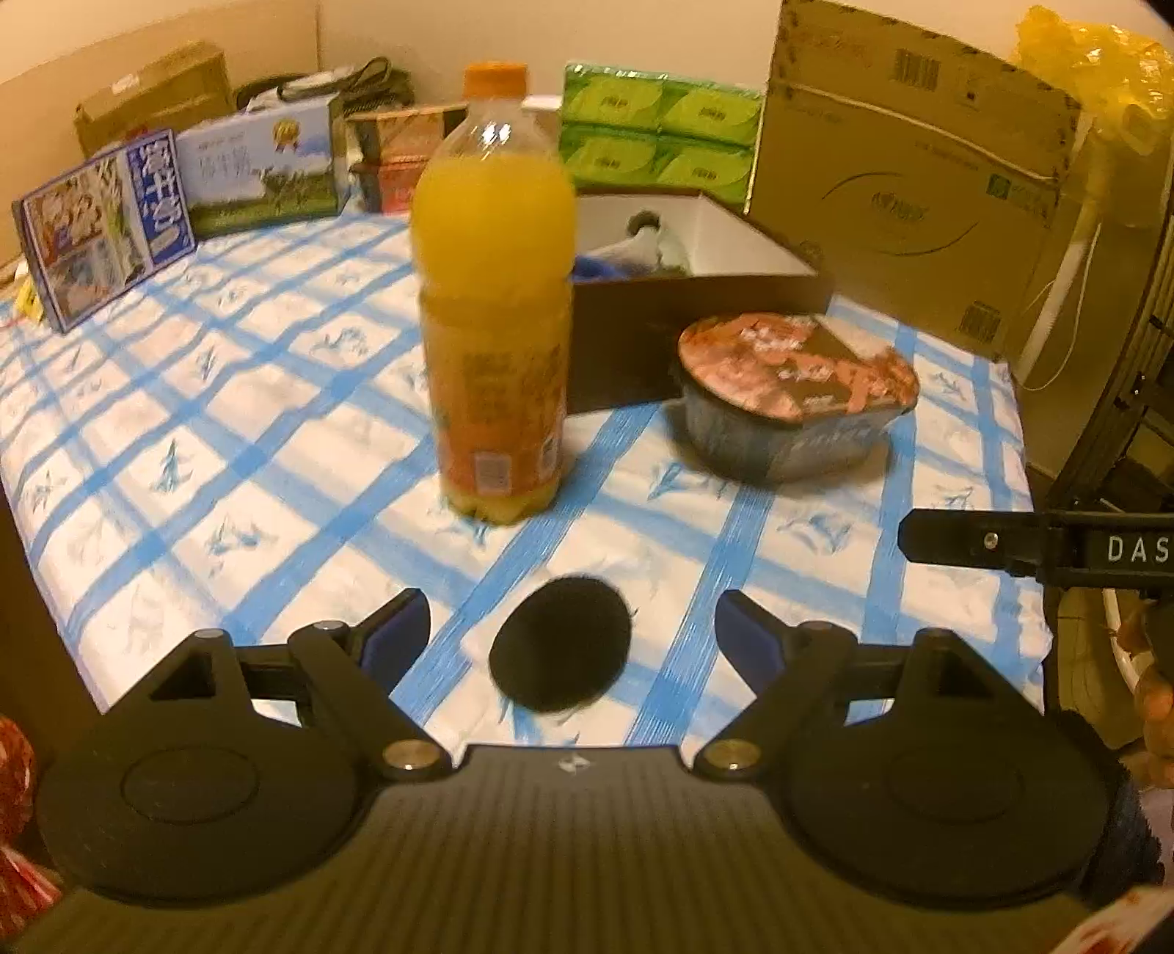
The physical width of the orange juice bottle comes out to 81mm.
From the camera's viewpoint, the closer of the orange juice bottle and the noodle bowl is the orange juice bottle.
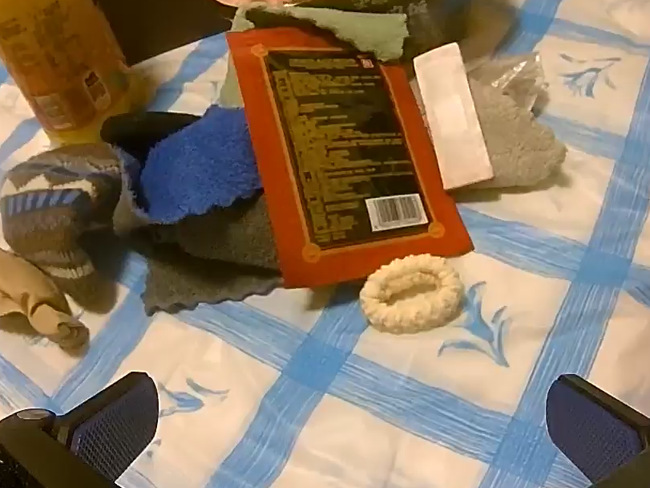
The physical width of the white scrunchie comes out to 54mm.
